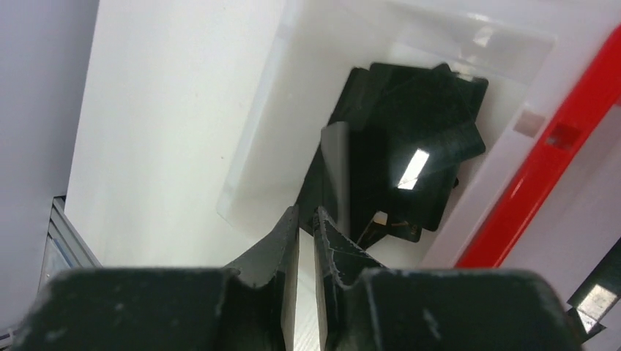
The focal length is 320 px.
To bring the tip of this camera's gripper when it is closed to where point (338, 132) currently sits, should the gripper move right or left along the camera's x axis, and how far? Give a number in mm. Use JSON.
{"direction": "right", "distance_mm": 20}

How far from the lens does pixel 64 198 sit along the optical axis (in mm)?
538

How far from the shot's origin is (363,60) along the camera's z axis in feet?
0.654

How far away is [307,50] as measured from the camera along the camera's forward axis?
0.164 meters

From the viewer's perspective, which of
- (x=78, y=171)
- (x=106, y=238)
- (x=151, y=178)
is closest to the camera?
(x=151, y=178)

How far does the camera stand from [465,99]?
0.165 meters

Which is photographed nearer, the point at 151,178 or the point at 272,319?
the point at 272,319

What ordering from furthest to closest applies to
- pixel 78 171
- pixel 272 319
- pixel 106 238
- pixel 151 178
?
1. pixel 78 171
2. pixel 106 238
3. pixel 151 178
4. pixel 272 319

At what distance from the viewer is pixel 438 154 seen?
17.3 cm

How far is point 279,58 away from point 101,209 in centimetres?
40.1

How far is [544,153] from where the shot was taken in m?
0.099

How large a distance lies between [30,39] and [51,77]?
0.052 meters

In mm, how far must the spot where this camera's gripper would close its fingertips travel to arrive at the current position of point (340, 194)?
57

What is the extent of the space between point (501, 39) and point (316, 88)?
96 mm

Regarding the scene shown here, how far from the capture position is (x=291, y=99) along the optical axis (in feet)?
0.567

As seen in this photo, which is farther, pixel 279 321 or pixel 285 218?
pixel 285 218

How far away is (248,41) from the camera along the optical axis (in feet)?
0.874

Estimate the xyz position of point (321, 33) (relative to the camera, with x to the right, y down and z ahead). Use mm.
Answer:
(6, -74, 163)

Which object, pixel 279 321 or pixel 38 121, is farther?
pixel 38 121

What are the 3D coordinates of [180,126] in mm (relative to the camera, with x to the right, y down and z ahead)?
(-132, -51, 324)

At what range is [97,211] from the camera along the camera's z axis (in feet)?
1.443

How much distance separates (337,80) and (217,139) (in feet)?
0.467

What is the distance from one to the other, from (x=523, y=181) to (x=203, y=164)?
269mm

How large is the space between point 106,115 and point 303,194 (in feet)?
1.081

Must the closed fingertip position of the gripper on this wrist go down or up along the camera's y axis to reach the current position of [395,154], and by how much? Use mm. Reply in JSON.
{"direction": "up", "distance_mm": 30}

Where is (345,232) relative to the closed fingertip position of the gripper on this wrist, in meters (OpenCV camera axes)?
(0.025, 0.020, 0.057)

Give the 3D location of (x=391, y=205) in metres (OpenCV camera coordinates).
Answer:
(0.050, 0.018, 0.190)
